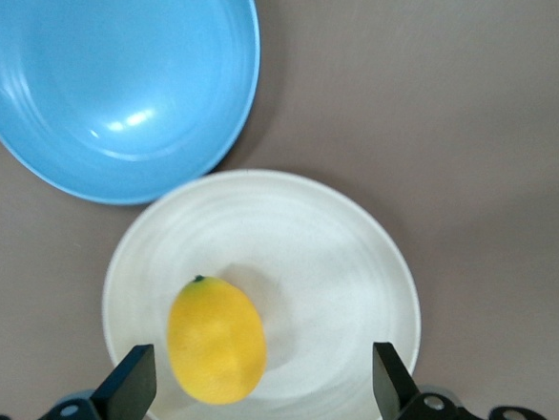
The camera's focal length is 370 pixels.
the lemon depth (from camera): 21.8 centimeters
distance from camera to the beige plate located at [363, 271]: 24.4 centimeters
